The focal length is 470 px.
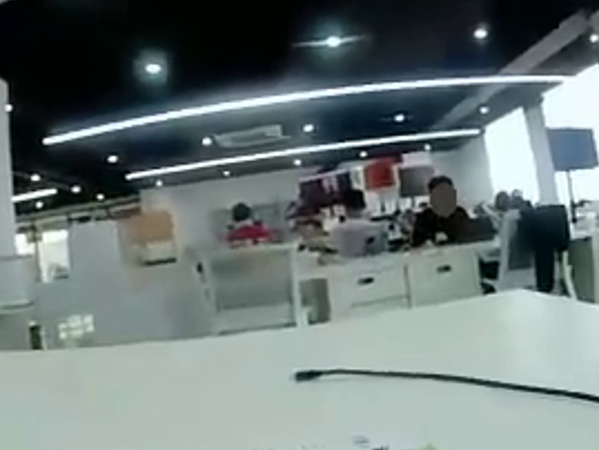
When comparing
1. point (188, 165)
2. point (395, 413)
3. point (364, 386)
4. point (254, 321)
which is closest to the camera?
point (395, 413)

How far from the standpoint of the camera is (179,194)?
5.297 m

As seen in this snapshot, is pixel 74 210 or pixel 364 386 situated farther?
pixel 74 210

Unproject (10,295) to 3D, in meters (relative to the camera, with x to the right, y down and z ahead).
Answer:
(-1.584, 0.393, 2.227)

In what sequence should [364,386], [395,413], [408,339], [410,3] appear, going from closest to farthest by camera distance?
[395,413]
[364,386]
[408,339]
[410,3]

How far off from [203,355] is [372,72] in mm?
5002

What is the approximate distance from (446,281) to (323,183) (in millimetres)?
2981

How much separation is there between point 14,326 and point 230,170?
3275mm

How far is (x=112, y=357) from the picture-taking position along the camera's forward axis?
84.0cm

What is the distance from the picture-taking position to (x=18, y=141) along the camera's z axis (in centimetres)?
466.5

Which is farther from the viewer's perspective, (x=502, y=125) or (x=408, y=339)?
(x=502, y=125)

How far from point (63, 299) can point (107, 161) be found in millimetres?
4382

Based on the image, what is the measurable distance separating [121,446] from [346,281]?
195.1cm

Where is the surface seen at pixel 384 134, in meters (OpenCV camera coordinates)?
(1.063, -1.098, 5.680)

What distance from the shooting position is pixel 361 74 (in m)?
5.290

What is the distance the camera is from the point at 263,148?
5246mm

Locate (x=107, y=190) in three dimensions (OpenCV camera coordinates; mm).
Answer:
(-2169, -404, 5043)

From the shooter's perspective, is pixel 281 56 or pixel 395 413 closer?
pixel 395 413

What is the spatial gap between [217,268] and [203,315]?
976 millimetres

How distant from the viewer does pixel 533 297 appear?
2.889 ft

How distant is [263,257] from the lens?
87.60 inches

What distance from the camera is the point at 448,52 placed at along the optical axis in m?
4.866

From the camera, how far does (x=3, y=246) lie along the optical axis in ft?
9.177
